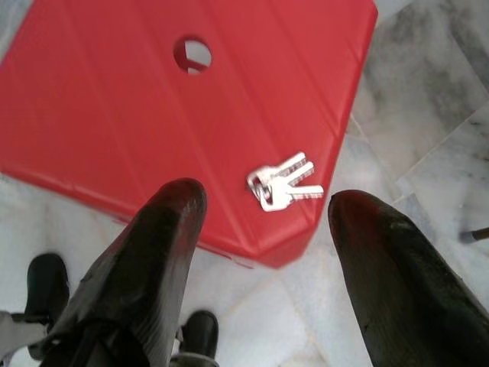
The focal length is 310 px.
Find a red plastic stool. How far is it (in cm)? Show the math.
Pixel: (115, 115)
Endpoints: (10, 47), (342, 140)
Apparent span = √((342 - 10)² + (140 - 47)²) = 345 px
Physical span ≈ 26.5 cm
Distance = focal length × physical span / apparent span = 310 × 26.5 / 345 = 23.8 cm
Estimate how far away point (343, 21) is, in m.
0.263
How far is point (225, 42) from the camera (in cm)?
25.0
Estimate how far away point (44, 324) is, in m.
0.556
